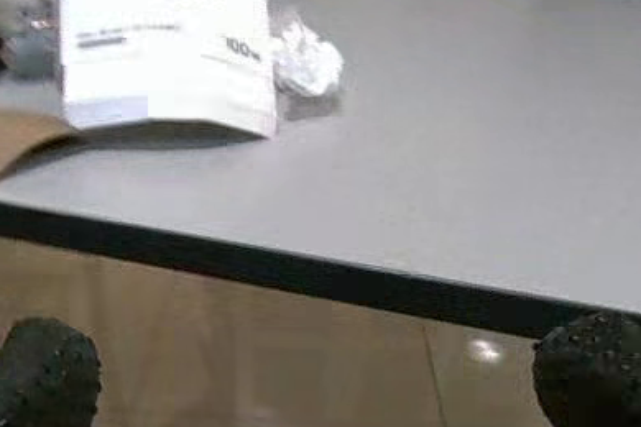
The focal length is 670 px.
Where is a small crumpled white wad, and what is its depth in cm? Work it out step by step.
Pixel: (309, 58)
Edges: (307, 25), (307, 99)
Size in pixels = 99 - 25 = 74 px
Real size ≈ 3.7 cm
Distance from the camera = focal length · real size / size in pixels = 670 · 3.7 / 74 = 33.5 cm
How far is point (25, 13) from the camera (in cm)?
37.8
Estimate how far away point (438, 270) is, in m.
0.22
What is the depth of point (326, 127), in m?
0.32
